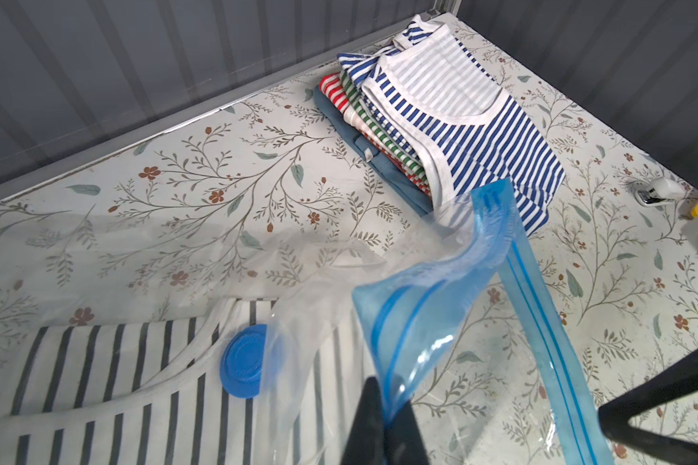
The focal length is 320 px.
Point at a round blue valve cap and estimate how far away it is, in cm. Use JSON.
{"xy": [244, 360], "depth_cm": 25.8}
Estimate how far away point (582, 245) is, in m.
0.409
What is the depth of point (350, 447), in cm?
6.9
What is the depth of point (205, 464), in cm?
23.3
